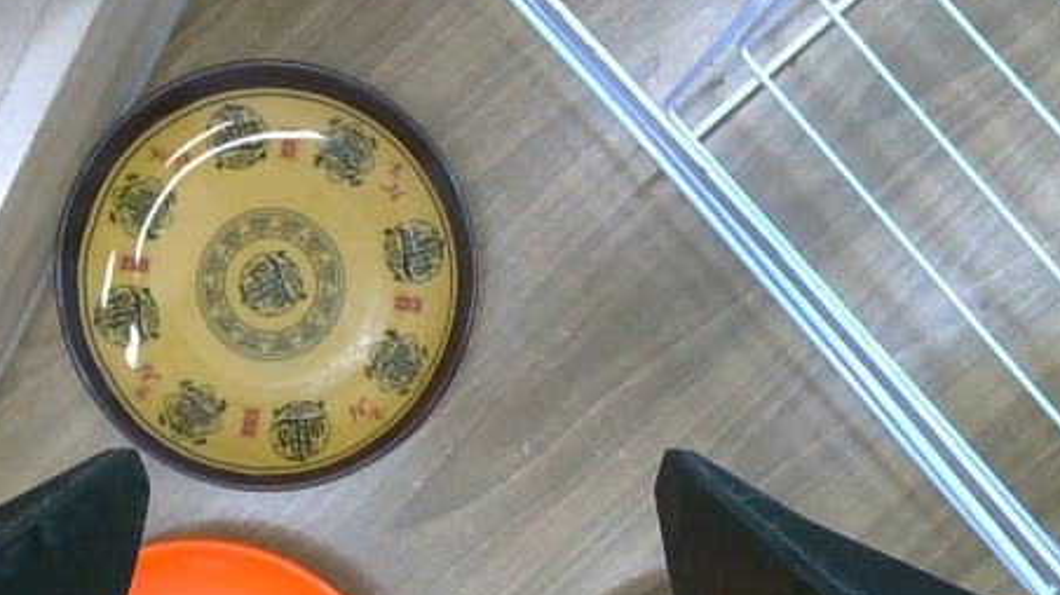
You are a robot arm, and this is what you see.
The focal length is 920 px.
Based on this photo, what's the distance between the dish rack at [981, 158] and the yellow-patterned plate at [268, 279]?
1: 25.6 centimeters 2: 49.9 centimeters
1

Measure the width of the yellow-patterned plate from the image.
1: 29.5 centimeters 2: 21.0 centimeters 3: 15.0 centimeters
3

